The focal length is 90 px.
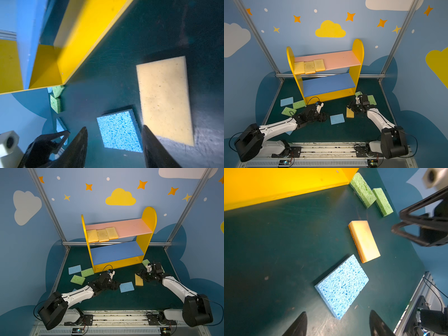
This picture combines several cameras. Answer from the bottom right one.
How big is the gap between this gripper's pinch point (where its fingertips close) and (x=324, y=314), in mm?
103

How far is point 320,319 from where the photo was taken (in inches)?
6.59

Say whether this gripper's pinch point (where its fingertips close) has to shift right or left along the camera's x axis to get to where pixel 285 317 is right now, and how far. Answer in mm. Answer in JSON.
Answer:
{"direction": "left", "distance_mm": 81}

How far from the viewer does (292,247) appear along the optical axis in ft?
0.606

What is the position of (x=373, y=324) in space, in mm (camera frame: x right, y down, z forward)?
(31, 54, 71)

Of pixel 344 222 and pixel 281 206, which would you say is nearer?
pixel 281 206

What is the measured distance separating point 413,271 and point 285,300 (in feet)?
1.693

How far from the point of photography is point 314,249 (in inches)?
8.12

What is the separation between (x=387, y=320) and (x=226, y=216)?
0.399m

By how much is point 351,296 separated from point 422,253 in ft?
1.738

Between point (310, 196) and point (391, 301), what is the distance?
1.192ft

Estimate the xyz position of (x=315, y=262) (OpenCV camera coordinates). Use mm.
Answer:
(-43, 22, 197)

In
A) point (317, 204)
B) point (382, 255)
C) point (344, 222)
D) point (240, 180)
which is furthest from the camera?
point (382, 255)

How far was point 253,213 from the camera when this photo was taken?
170 mm

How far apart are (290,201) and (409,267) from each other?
19.54 inches

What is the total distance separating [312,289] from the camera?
178mm

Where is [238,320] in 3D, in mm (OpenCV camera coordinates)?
(-129, 83, 119)

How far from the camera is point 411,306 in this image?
0.329 m

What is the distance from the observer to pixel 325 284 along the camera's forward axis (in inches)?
6.96

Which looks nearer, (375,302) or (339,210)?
(375,302)

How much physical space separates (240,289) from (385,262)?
0.363 meters

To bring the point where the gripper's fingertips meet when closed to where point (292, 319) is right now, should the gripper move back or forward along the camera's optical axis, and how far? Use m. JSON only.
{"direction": "forward", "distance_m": 0.058}

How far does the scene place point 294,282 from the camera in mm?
166

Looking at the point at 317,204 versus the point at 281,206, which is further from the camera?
the point at 317,204

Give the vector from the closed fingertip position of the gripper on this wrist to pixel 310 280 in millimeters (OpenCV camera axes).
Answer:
(-51, -6, 91)

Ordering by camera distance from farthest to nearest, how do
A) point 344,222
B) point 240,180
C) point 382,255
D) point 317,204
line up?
point 382,255 → point 344,222 → point 317,204 → point 240,180

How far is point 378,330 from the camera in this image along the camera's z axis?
0.063 m
